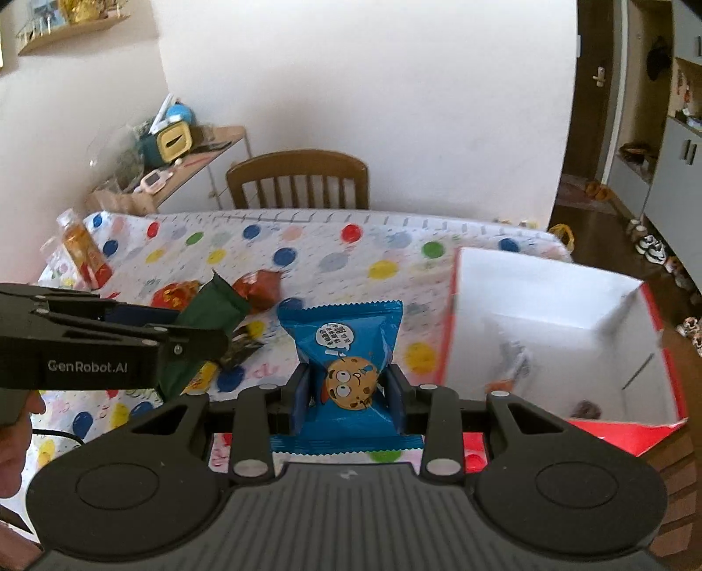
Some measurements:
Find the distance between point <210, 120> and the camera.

117.8 cm

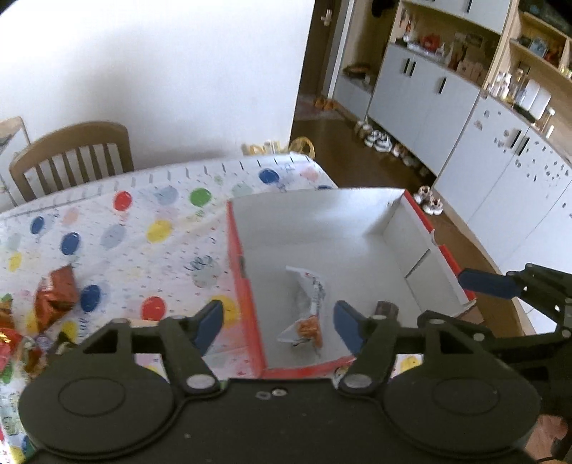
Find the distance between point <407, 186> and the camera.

189.1 cm

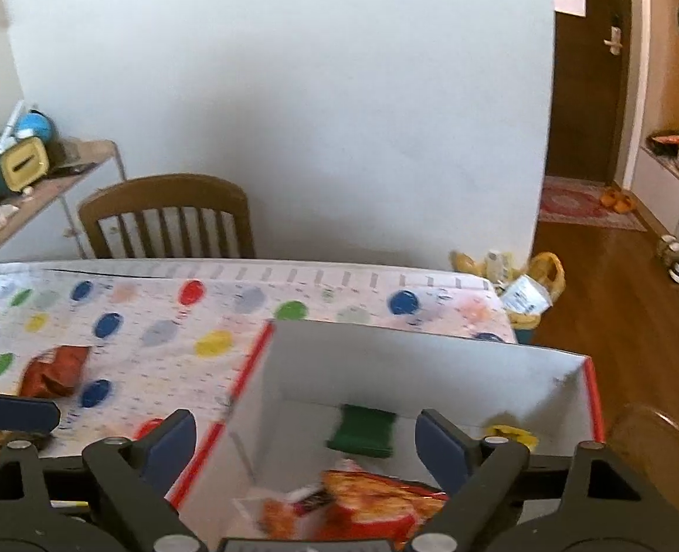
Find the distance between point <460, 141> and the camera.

112.8 cm

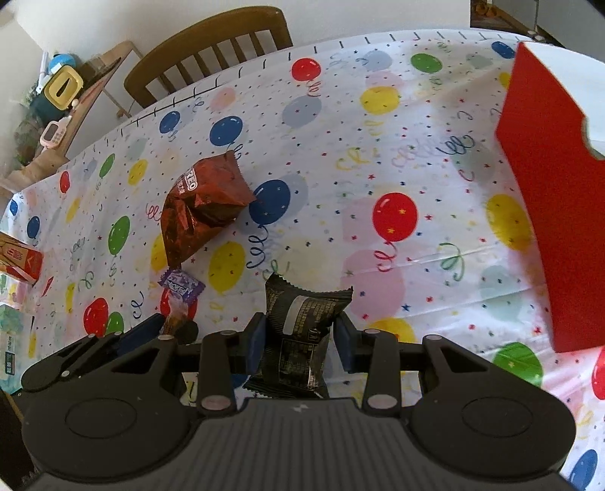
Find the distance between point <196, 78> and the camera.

63.6 cm

